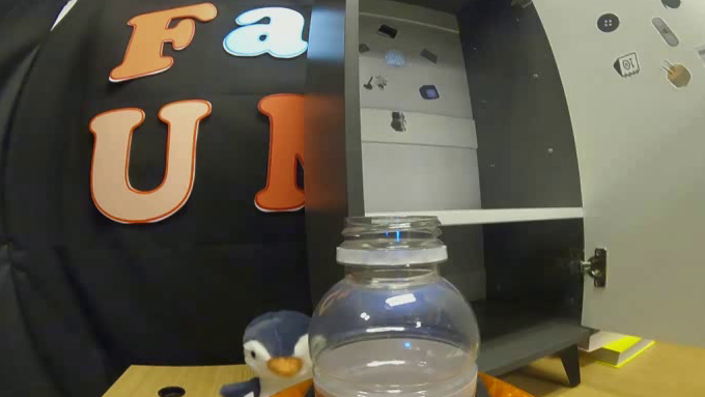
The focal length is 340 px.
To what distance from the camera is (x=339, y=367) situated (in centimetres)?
9.5

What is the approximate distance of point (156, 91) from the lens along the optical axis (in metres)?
0.668

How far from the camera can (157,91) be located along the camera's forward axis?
66.8 cm

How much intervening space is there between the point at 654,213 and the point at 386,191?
17.55 inches

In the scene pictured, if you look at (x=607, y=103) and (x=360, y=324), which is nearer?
(x=360, y=324)

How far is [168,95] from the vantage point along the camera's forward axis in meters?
0.672

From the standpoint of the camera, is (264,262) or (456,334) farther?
(264,262)

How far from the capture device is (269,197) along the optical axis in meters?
0.680

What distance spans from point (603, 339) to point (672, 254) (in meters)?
0.296

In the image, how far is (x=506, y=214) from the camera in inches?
13.22

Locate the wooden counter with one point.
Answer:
(664, 391)

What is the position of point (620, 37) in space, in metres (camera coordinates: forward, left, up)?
(0.293, -0.352, 0.271)

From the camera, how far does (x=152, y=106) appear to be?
660 mm

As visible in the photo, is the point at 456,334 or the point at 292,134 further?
the point at 292,134

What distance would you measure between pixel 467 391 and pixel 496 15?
2.529ft

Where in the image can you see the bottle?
(395, 370)

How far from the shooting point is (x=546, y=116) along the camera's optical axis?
1.541ft

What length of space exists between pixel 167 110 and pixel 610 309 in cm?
93.4

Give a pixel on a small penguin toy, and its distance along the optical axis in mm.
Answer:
(273, 351), 317 mm

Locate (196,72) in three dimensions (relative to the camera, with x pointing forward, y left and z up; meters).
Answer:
(0.700, 0.389, 0.358)
